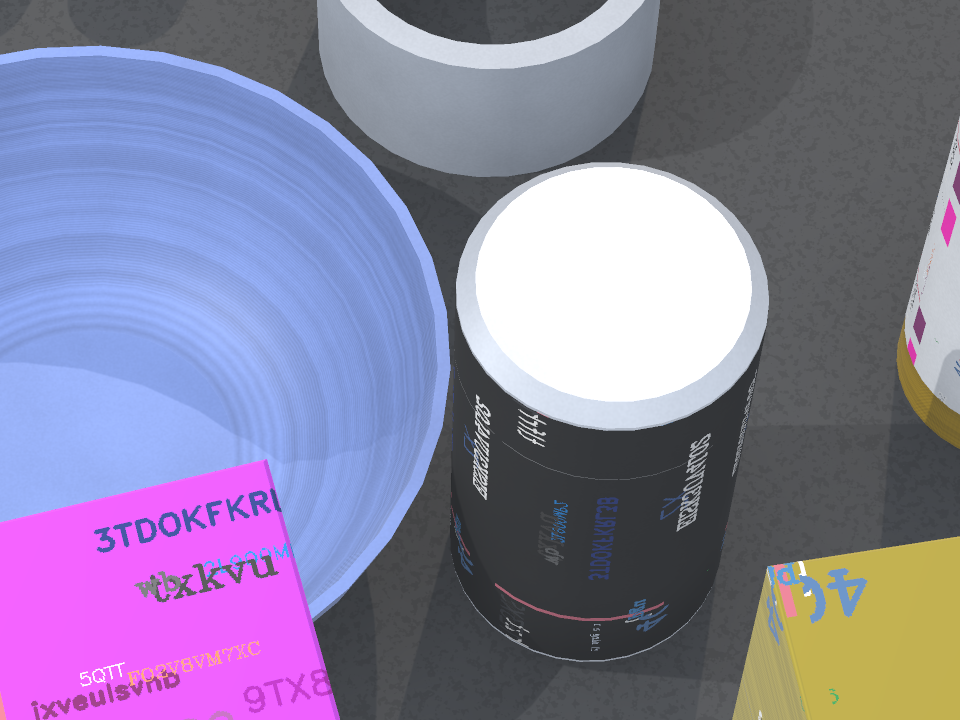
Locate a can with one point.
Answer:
(600, 405)

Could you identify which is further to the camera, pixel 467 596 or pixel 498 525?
pixel 467 596

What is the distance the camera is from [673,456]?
62.1cm

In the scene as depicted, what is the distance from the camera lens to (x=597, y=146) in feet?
2.571

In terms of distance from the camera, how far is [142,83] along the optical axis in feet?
2.411

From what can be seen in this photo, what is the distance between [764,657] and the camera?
537 mm

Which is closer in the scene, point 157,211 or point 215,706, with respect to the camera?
point 215,706

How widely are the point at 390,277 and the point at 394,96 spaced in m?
0.064

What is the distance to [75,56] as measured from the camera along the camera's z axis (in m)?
0.730

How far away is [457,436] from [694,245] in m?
0.074

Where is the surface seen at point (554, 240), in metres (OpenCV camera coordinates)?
(0.016, -0.025, 0.623)

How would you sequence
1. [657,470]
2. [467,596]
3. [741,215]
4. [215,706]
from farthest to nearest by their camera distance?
[741,215]
[467,596]
[657,470]
[215,706]

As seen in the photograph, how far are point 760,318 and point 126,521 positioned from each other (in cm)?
17.9

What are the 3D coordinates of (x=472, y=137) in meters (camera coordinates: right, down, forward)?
(-0.002, -0.057, 0.763)

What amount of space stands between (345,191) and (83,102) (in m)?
0.072

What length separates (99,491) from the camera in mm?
724

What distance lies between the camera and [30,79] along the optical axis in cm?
73.3

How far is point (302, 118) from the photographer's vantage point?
722 mm
